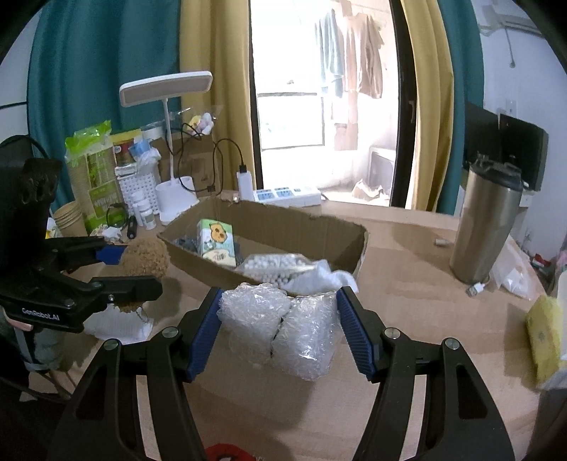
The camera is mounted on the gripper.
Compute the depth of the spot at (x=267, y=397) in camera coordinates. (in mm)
150 millimeters
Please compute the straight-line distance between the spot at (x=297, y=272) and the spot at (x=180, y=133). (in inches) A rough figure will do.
17 inches
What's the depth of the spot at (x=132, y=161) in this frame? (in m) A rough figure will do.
0.41 meters
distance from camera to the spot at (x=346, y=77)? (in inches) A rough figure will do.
51 inches
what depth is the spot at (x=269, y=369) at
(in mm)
176 millimeters
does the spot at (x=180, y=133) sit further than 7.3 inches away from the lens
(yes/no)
Yes
